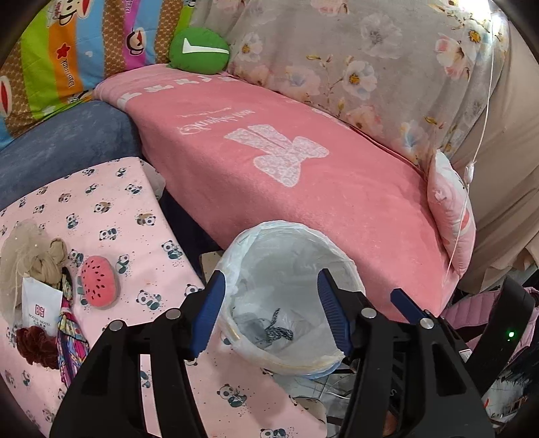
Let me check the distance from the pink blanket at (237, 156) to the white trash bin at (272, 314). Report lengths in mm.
389
